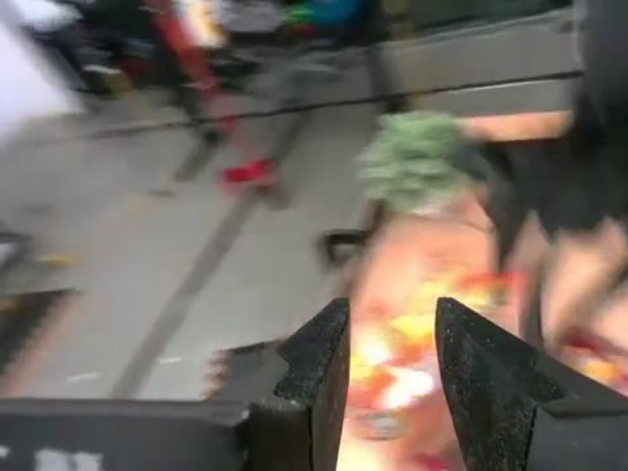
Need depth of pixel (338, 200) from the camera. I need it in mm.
The camera is 2144 mm from pixel (338, 200).
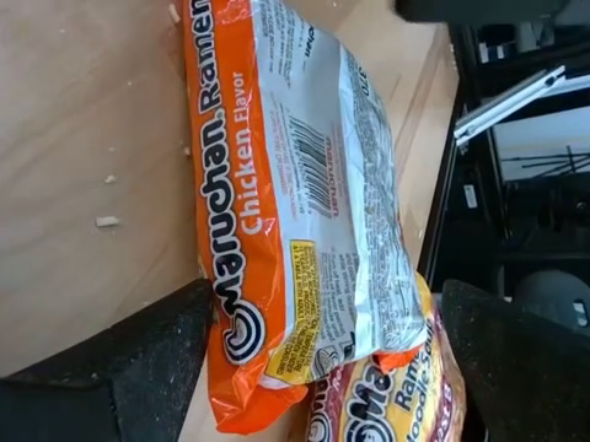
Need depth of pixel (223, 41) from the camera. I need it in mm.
The camera is 124 mm from pixel (223, 41).
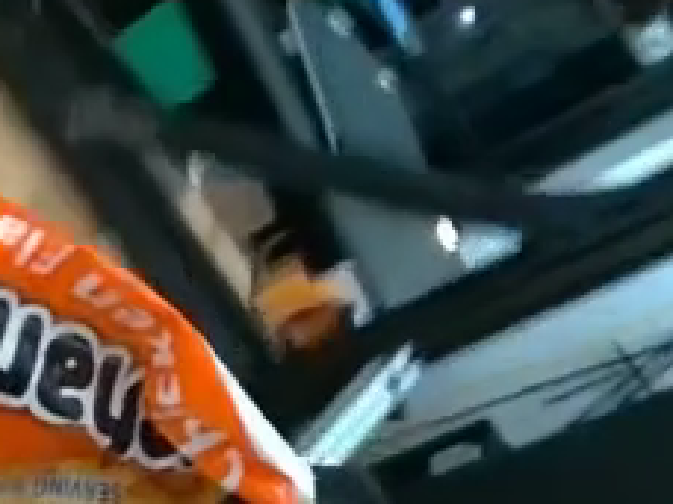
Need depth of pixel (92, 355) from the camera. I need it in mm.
The camera is 96 mm from pixel (92, 355).
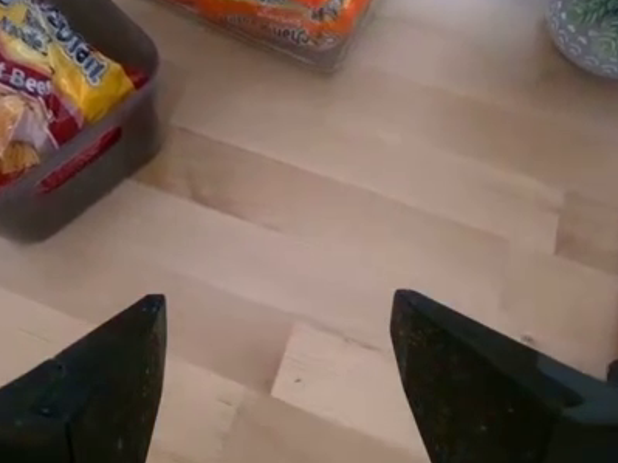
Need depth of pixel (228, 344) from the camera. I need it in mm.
The camera is 294 mm from pixel (228, 344).
